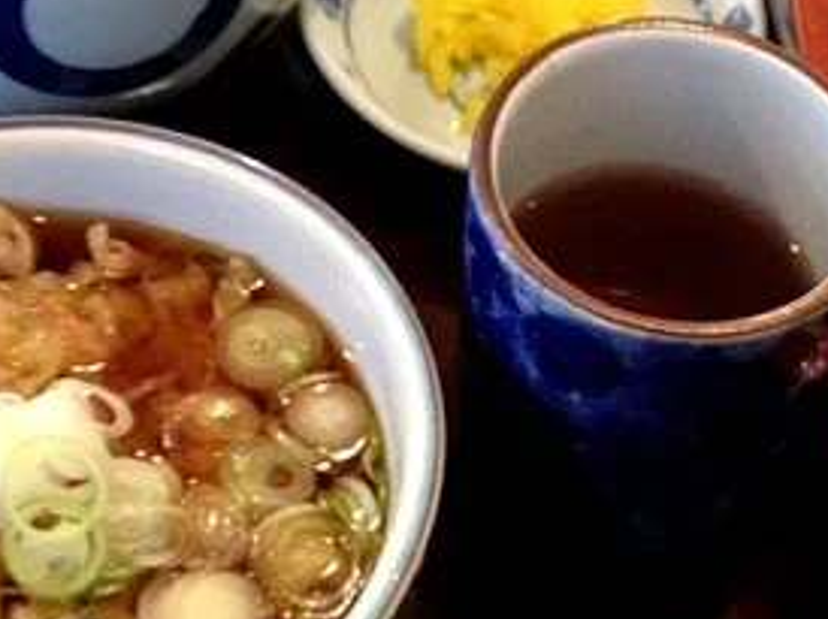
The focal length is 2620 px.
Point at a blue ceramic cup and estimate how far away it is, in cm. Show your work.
Pixel: (645, 366)
Edge pixels: (633, 542), (693, 28)
Size in pixels = sqrt((693 - 633)^2 + (542 - 28)^2) = 517 px
Physical size: about 9.2 cm
Depth = focal length * physical size / size in pixels = 2620 * 9.2 / 517 = 46.6 cm
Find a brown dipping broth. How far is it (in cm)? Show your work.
Pixel: (663, 243)
Edge pixels: (512, 209), (811, 279)
Size in pixels = sqrt((811 - 512)^2 + (279 - 209)^2) = 307 px
Physical size: about 5.8 cm
Depth = focal length * physical size / size in pixels = 2620 * 5.8 / 307 = 49.5 cm
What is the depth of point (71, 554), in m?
0.440
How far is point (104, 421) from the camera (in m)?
0.460
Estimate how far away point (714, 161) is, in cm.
49.9
